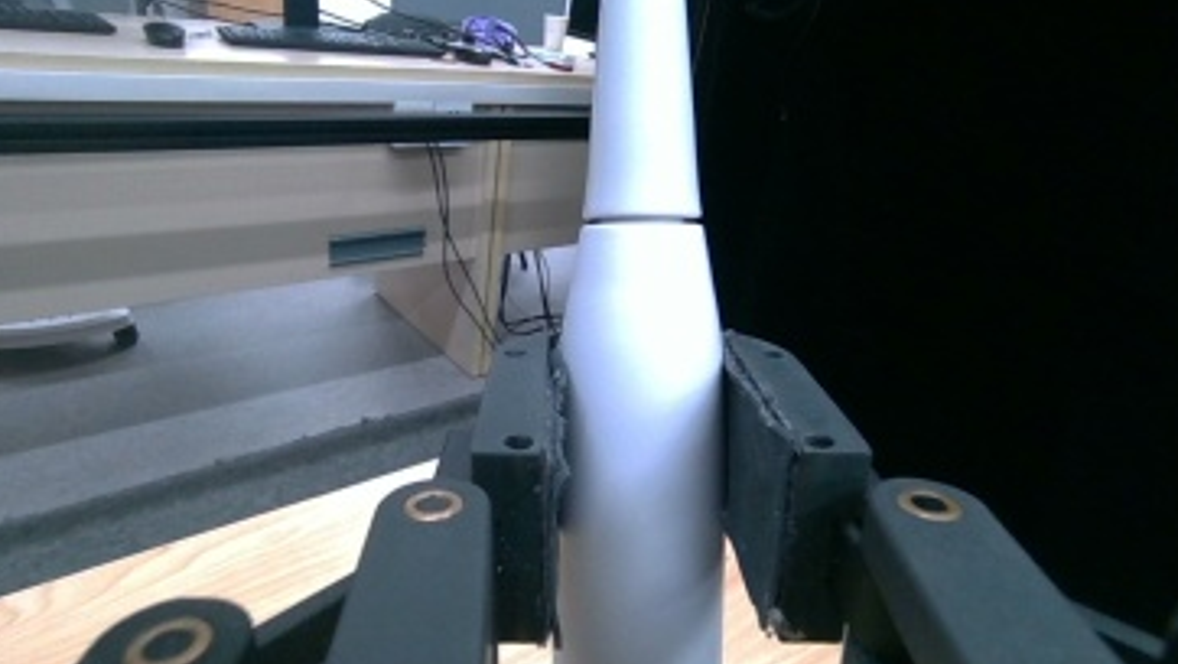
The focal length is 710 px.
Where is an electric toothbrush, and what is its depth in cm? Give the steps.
Pixel: (639, 502)
Edge pixels: (564, 354), (720, 354)
Size in the image = 720 - 564 = 156 px
Physical size ≈ 2.2 cm
Distance from the camera = focal length * physical size / size in the image = 710 * 2.2 / 156 = 10.0 cm
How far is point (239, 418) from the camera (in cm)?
155.7
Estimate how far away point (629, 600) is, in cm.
9.5
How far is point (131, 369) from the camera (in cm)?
167.7
